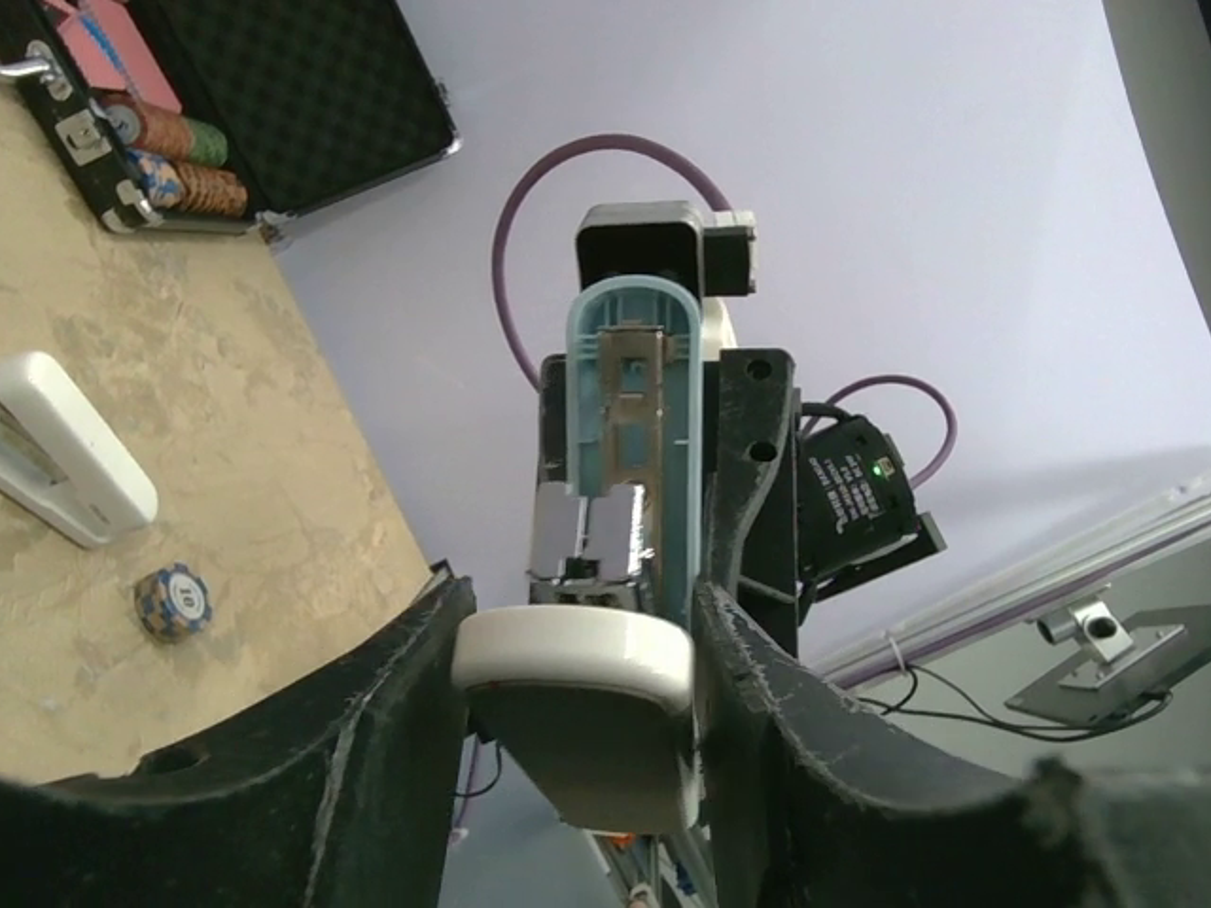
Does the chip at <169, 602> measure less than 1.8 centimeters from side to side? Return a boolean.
False

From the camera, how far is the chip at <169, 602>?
42.8 centimeters

